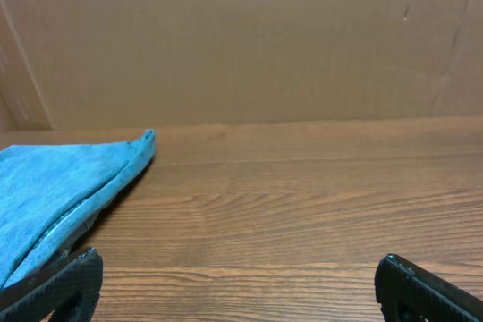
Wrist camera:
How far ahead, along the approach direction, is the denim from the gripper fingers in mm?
Approx. 243 mm
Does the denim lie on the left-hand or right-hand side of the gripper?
Left
